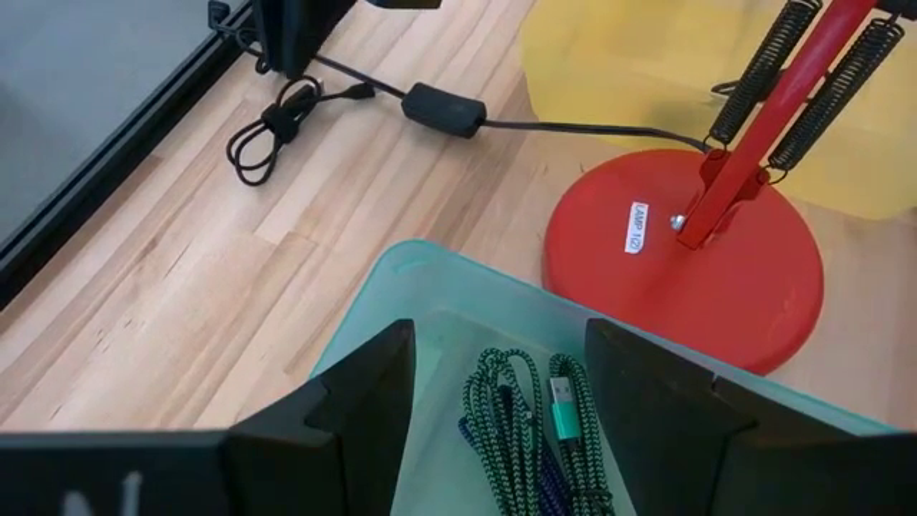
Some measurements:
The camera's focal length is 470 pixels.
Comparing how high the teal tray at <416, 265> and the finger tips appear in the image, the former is higher.
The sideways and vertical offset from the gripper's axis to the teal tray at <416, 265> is 3cm to the left and 3cm down.
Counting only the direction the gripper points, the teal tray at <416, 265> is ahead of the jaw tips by 13cm.
